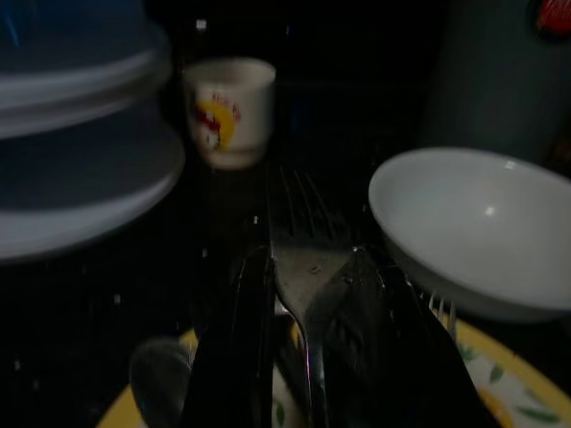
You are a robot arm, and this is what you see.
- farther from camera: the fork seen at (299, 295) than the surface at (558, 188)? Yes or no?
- No.
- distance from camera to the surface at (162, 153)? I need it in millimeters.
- The depth of the surface at (162, 153) is 332 millimeters.
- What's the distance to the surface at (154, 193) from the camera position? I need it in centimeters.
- From where the picture was taken, the surface at (154, 193) is about 30 centimeters away.
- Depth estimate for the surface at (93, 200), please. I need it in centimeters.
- From where the picture was taken, the surface at (93, 200) is about 28 centimeters away.
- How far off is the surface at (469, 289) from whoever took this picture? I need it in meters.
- Along the camera's viewing axis, the surface at (469, 289) is 0.19 meters out.
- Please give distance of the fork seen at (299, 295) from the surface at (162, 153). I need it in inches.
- The distance from the fork seen at (299, 295) to the surface at (162, 153) is 11 inches.
